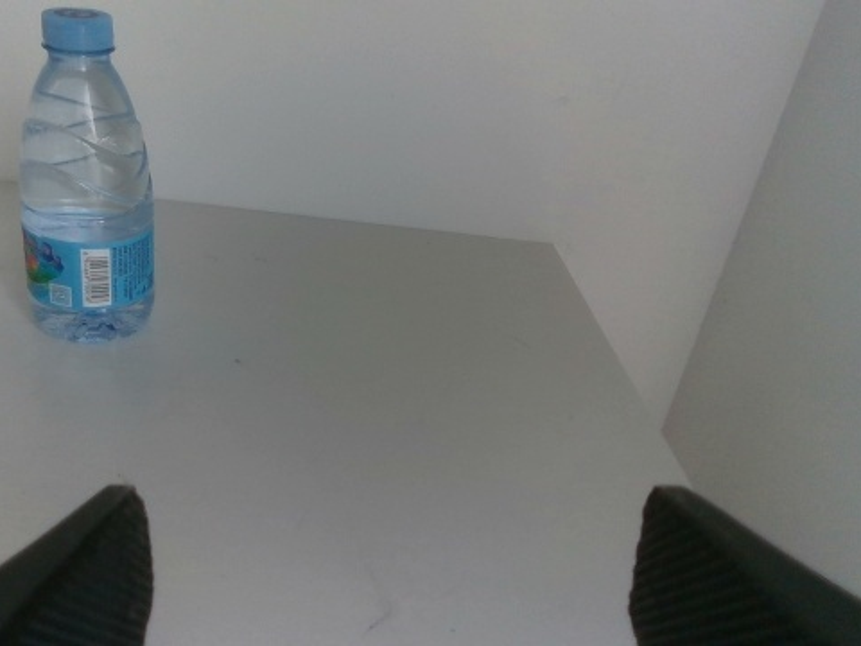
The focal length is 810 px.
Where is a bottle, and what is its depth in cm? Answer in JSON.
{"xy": [86, 178], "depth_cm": 40.3}
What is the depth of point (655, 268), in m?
0.690
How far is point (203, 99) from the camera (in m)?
0.601
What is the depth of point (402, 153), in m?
0.629
